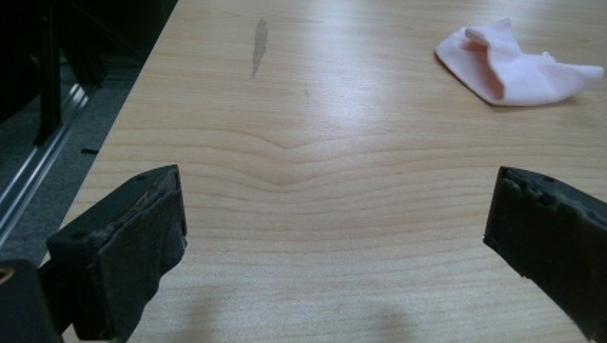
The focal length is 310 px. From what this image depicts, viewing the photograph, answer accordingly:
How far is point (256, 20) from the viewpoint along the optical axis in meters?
0.261

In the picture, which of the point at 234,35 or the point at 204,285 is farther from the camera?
the point at 234,35

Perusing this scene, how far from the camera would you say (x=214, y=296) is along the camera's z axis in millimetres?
112

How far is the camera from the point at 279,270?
0.120 metres

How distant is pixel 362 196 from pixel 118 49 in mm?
1443

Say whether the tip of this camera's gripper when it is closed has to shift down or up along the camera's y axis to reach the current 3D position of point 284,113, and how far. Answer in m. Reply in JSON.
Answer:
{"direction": "up", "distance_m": 0.042}

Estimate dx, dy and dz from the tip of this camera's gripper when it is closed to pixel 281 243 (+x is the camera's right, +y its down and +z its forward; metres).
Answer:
(-0.019, 0.022, 0.015)

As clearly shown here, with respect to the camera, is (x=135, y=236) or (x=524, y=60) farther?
(x=524, y=60)

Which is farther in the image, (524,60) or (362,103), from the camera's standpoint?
(524,60)

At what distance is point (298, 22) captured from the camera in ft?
0.879

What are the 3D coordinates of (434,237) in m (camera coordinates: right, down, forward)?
(0.058, 0.029, 0.137)

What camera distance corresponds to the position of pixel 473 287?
12.4cm

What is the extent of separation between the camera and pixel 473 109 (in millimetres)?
208

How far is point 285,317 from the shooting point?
11.0 cm

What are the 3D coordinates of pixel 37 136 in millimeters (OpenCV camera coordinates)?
(-924, -123, 1072)

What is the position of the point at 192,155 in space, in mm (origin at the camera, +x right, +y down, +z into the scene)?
(-55, -8, 155)

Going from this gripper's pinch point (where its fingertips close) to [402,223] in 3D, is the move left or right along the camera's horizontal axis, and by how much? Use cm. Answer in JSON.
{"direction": "right", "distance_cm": 3.6}

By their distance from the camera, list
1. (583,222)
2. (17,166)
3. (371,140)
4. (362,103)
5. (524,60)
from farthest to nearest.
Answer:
(17,166) → (524,60) → (362,103) → (371,140) → (583,222)

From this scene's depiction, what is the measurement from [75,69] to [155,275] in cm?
145.9

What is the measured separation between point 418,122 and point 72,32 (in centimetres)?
136.9

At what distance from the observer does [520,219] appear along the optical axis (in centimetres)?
7.7

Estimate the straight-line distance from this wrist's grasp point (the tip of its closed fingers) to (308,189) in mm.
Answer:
35

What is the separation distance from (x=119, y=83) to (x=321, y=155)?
1.447m

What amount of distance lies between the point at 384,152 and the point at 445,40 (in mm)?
144

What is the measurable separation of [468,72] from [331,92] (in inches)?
4.25

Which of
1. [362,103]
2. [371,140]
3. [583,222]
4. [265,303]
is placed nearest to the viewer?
[583,222]

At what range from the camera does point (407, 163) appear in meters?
0.167
